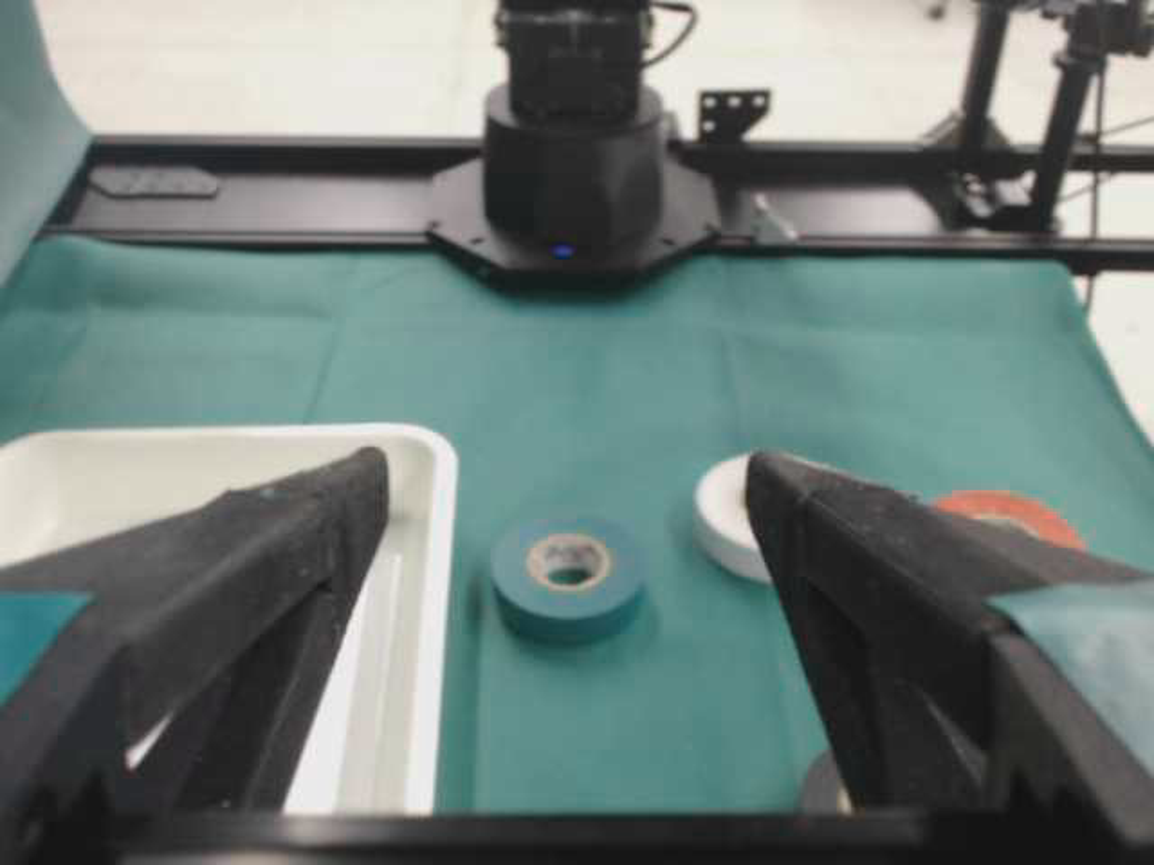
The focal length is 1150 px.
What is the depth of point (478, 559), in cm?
55.3
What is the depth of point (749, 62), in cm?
310.8
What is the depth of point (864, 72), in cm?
306.1
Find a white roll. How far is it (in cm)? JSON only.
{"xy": [723, 527], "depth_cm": 54.5}
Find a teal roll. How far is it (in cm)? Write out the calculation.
Position in the image: (567, 575)
Edges: (493, 580), (642, 580)
Apparent size = 642 - 493 = 149 px
Physical size ≈ 6.7 cm
Distance = focal length * physical size / apparent size = 1150 * 6.7 / 149 = 51.7 cm
